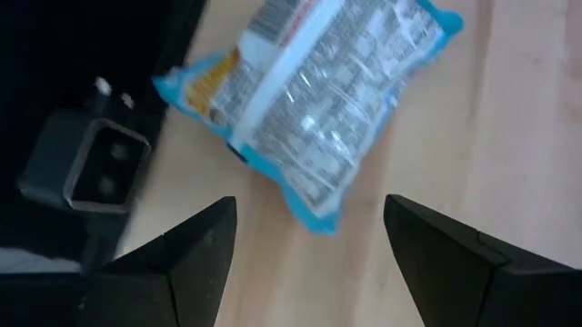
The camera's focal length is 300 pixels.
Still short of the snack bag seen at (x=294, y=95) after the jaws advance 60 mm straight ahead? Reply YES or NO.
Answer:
NO.
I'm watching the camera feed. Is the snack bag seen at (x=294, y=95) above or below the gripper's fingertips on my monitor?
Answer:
Above.
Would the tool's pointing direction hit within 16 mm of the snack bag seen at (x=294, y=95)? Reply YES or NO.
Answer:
NO.
